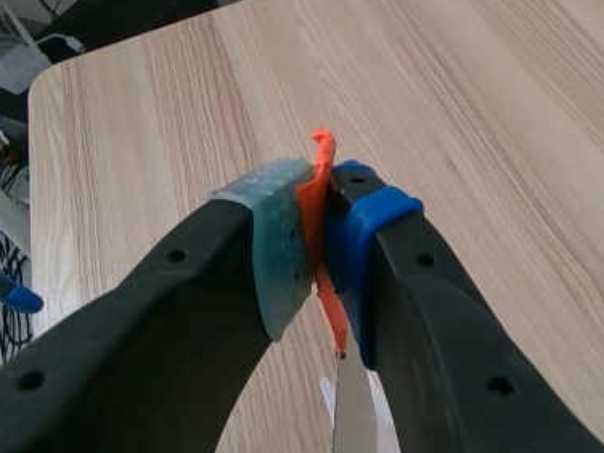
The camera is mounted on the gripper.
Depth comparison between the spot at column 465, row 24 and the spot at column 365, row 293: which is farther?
The spot at column 465, row 24 is the more distant one.

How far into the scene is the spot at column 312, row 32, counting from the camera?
The spot at column 312, row 32 sits about 62.3 cm away.

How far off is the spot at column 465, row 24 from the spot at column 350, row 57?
approx 11.6 cm

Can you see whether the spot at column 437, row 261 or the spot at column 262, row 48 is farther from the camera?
The spot at column 262, row 48 is farther.

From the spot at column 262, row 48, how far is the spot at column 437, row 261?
Somewhere around 56.5 cm.

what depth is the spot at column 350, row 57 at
The camera is 59.1 cm from the spot at column 350, row 57.

